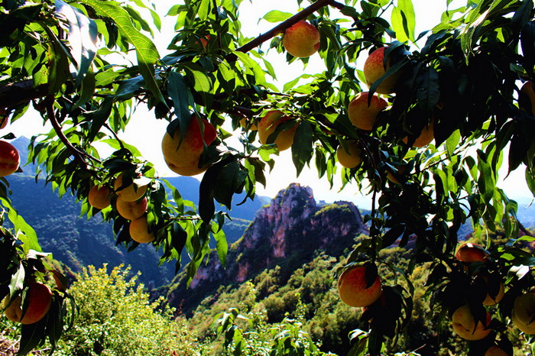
How wide should I open the fingers to get around the green leaf at [303, 146]? Reply in plain English.
That'd be about 3.0 centimetres.
What is the depth value of the green leaf at [303, 146]? Reply in plain English.
Looks like 53.9 centimetres.
Tell me the width of the ripe peach at [188, 147] in the real world. Reply in plain English.
Something like 8.1 centimetres.
Measure the straight-line distance from the ripe peach at [188, 147] to the green leaf at [303, 146]. Reply in plain English.
About 17.0 centimetres apart.
From this vantage point, how far off is the ripe peach at [188, 147]? Reply in plain English.
I'd say 56.2 centimetres.
